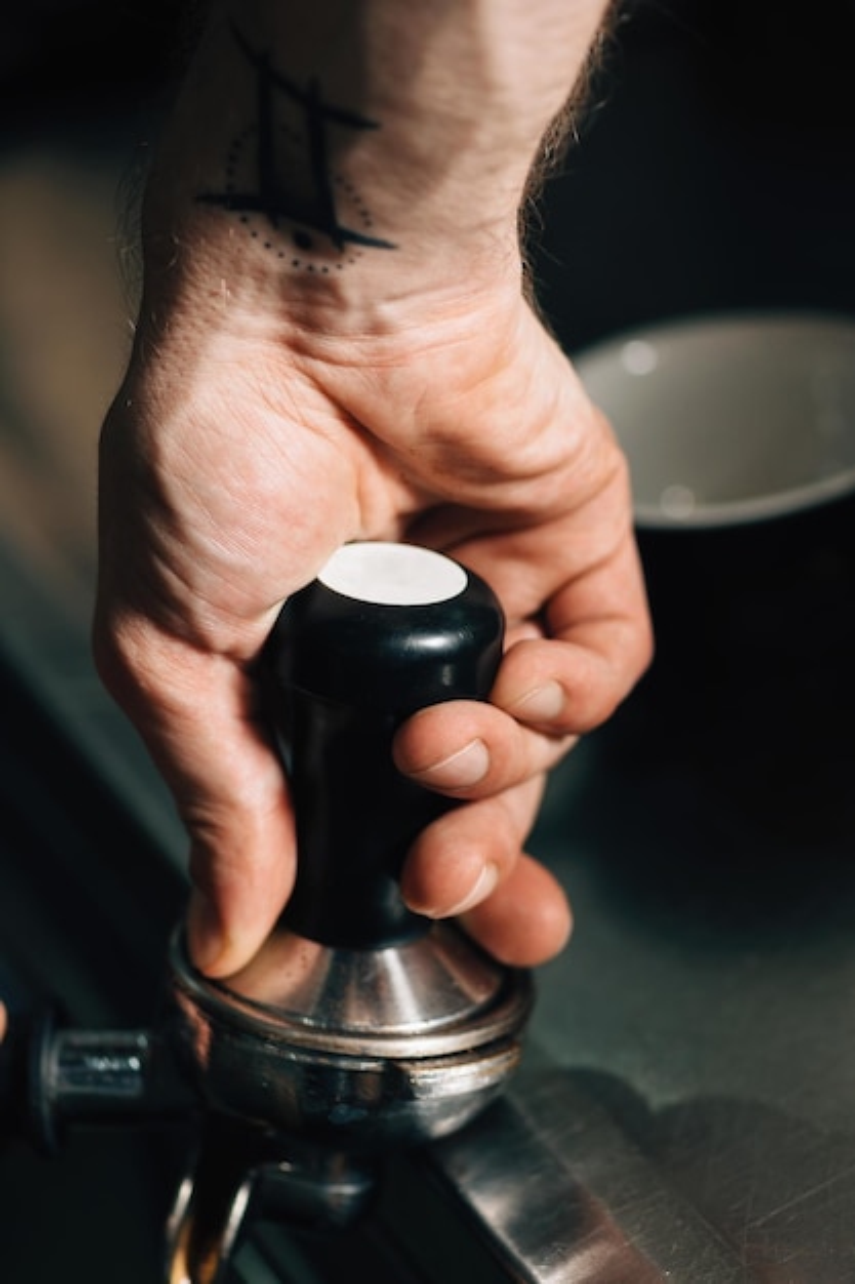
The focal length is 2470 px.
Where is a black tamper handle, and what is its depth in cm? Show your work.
Position in the image: (357, 714)
Edge pixels: (333, 944), (398, 546)
Size in the image = √((398 - 333)² + (944 - 546)²) = 403 px
Actual size ≈ 6.8 cm
Depth = focal length · actual size / size in the image = 2470 · 6.8 / 403 = 41.7 cm
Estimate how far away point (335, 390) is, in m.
0.437
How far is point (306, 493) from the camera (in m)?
0.437
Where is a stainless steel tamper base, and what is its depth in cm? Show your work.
Position in the image: (351, 1038)
Edge pixels: (175, 1038), (519, 1034)
Size in the image = √((519 - 175)² + (1038 - 1034)²) = 344 px
Actual size ≈ 5.9 cm
Depth = focal length · actual size / size in the image = 2470 · 5.9 / 344 = 42.4 cm
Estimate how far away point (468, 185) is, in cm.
40.7
